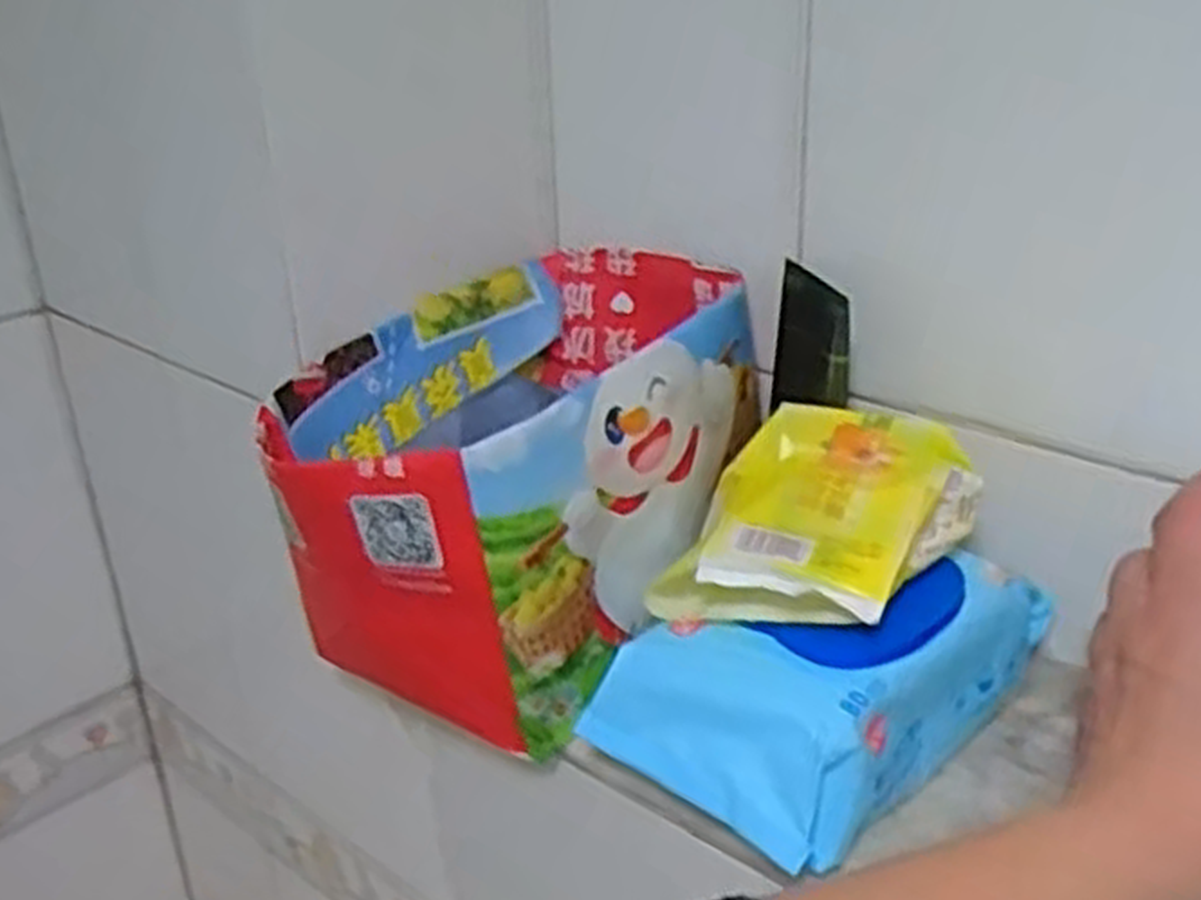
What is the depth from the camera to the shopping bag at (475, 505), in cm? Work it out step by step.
Edge pixels: (542, 256), (542, 761)
True size across the view ~ 24.3 cm
Size in the image = 761 - 256 = 505 px
Focal length ~ 1200 px
Depth = focal length * true size / size in the image = 1200 * 24.3 / 505 = 57.7 cm
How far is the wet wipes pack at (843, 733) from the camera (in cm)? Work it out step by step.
Edge pixels: (984, 558), (783, 871)
True size across the view ~ 15.0 cm
Size in the image = sqrt((984 - 783)**2 + (871 - 558)**2) = 372 px
Depth = focal length * true size / size in the image = 1200 * 15.0 / 372 = 48.4 cm
